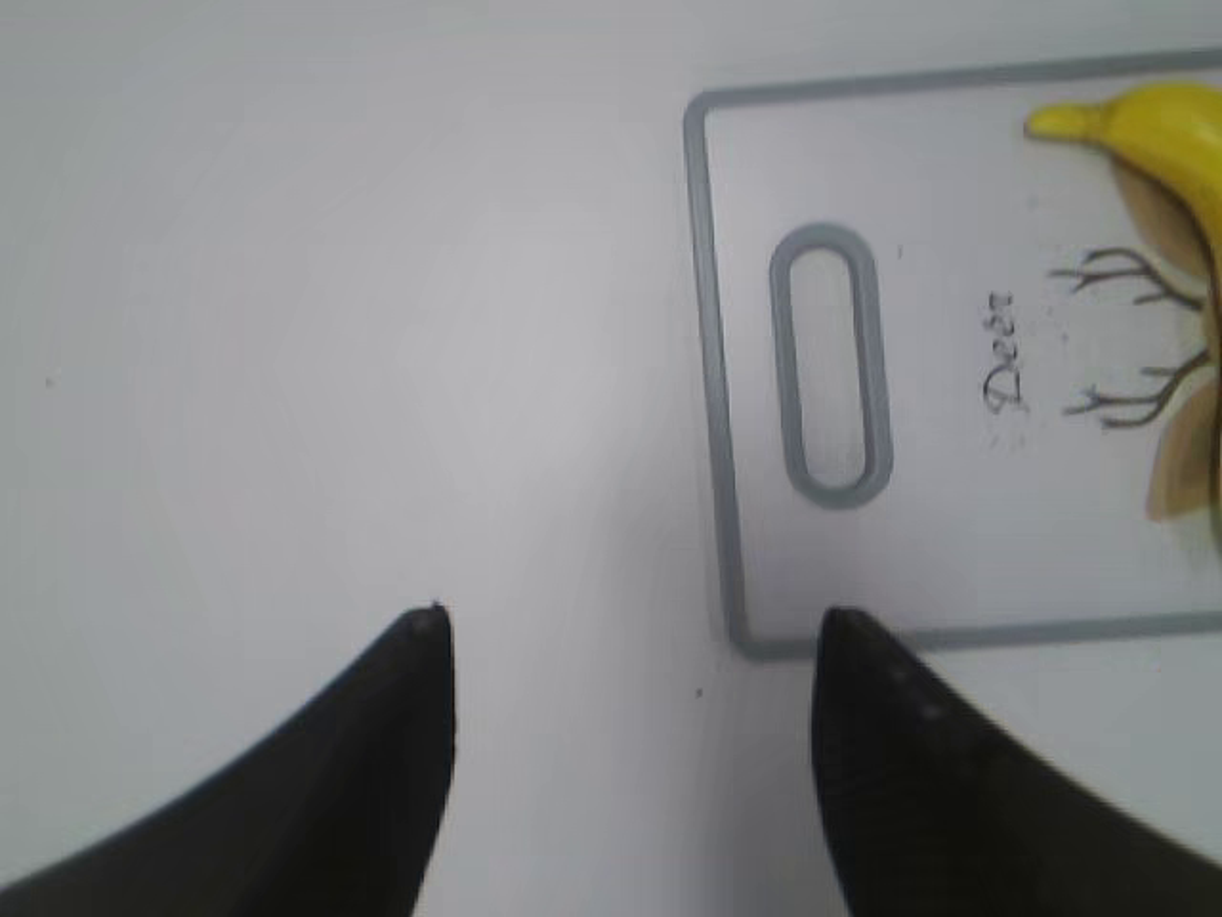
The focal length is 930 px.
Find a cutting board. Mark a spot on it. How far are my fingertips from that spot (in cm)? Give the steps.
Where the fingertips would meet: at (634, 683), depth ≈ 12.0 cm
Cutting board: at (905, 342), depth ≈ 35.3 cm
Ahead = object depth − fingertip depth = 35.3 − 12.0 = 23.3 cm
Right of the fingertips ≈ 10.6 cm
Down from the fingertips ≈ -6.5 cm
Distance = √(ahead² + right² + down²) = √(23.3² + 10.6² + (-6.5)²) = 26.4 cm
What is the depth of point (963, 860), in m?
0.074
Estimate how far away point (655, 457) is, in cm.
36.2
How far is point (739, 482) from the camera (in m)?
0.355
